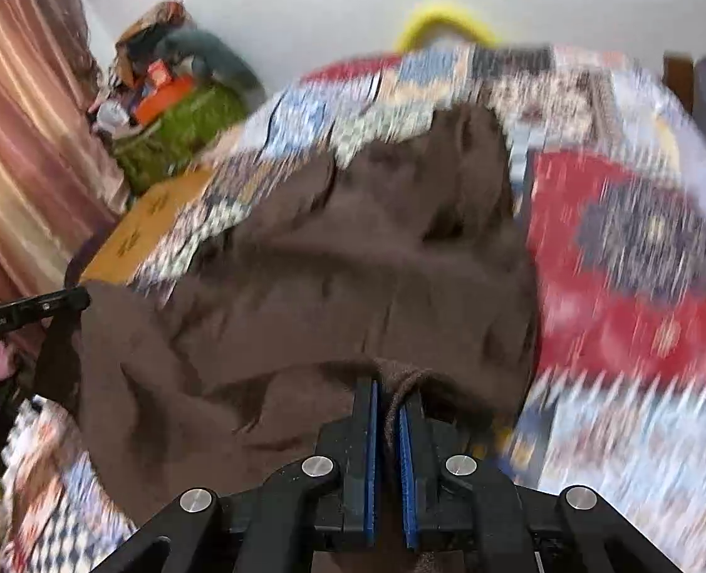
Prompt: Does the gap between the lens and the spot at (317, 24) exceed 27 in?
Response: Yes

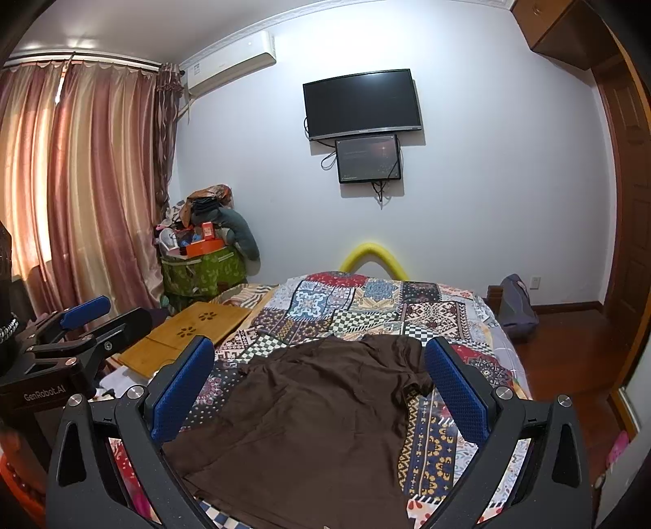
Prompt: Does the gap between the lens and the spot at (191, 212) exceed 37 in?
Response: Yes

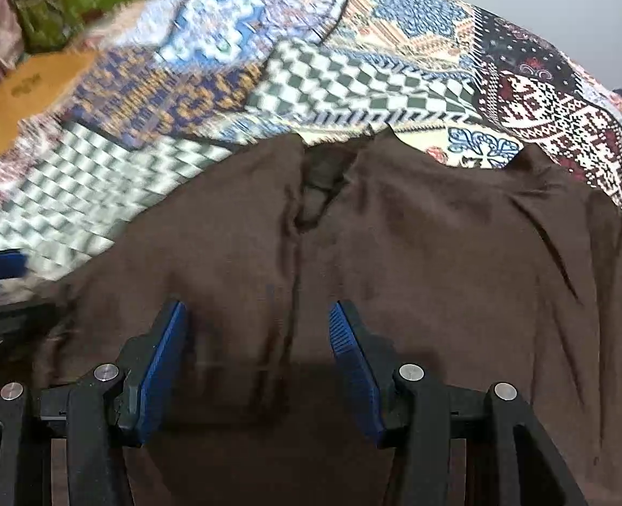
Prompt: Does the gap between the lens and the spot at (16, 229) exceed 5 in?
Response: Yes

